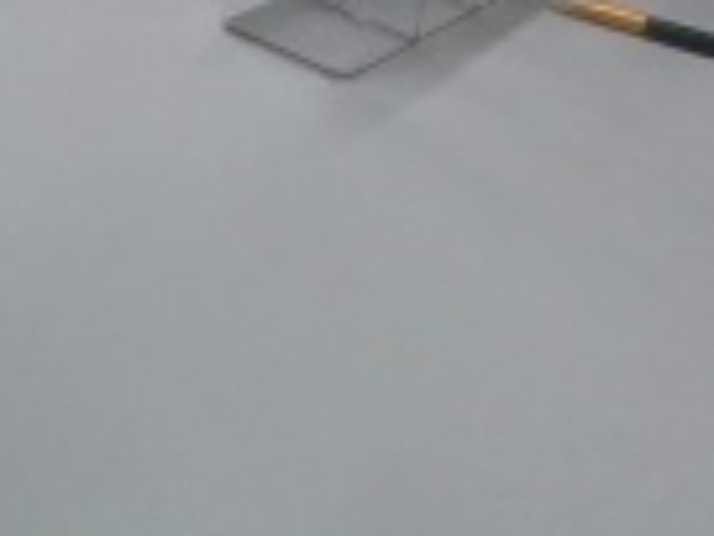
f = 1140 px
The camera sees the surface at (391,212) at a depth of 324mm.
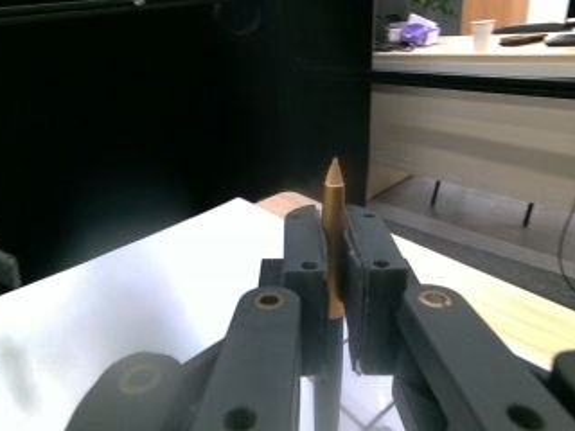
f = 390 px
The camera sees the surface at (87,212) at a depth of 1201mm.
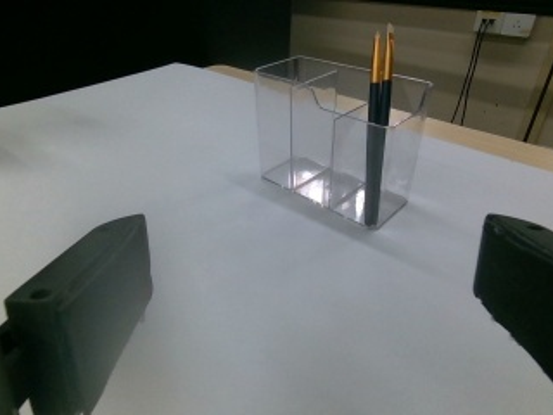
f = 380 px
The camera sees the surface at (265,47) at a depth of 1408mm.
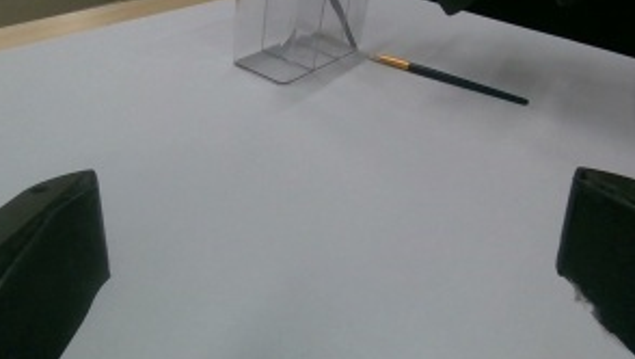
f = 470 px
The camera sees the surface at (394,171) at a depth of 307mm.
